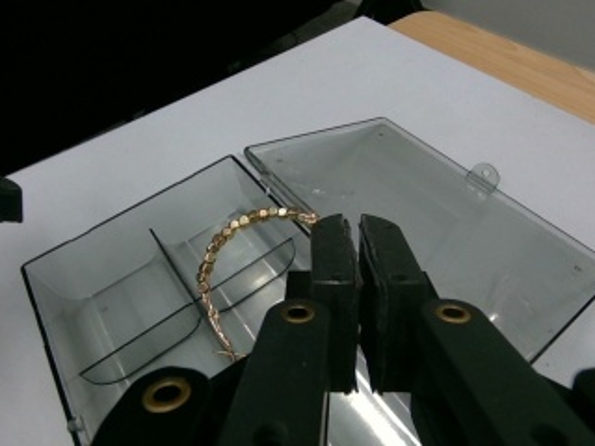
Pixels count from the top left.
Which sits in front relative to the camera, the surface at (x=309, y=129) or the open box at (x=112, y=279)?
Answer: The open box at (x=112, y=279)
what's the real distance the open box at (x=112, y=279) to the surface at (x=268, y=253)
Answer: 9.3 cm
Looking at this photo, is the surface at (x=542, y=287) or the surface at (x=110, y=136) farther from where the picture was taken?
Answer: The surface at (x=110, y=136)
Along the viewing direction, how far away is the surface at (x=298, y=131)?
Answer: 31.5 cm
